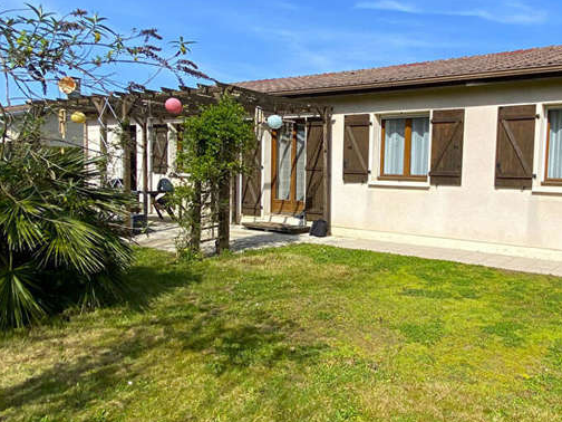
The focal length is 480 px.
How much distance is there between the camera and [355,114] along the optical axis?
32.7 ft

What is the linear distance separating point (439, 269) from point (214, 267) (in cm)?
339

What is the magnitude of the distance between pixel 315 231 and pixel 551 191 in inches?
193

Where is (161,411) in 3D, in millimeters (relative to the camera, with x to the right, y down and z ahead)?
(-700, 1241, 3204)

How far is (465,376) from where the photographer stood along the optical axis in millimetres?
3386

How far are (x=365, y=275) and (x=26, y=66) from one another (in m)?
5.46

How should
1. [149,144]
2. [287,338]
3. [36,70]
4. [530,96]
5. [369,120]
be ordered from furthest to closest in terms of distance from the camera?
1. [149,144]
2. [369,120]
3. [530,96]
4. [287,338]
5. [36,70]

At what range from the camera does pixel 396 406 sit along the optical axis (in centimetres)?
303

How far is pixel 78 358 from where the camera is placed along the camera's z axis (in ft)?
13.5

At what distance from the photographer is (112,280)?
17.9 feet

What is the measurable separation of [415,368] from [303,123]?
8.21m

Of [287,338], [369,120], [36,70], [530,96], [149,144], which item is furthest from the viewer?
[149,144]

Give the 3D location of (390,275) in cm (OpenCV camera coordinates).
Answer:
(160, 91, 665)

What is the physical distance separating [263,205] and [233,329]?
25.2ft

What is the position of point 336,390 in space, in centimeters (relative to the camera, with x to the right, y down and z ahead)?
(41, 124, 331)

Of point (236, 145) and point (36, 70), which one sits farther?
point (236, 145)

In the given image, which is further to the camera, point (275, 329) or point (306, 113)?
point (306, 113)

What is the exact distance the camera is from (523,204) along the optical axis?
7.61 meters

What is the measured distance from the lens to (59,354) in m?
4.23

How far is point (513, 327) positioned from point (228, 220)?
17.9 ft

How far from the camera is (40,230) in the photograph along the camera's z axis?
4745 mm

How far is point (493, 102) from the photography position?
785cm

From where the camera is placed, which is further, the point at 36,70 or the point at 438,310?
the point at 438,310
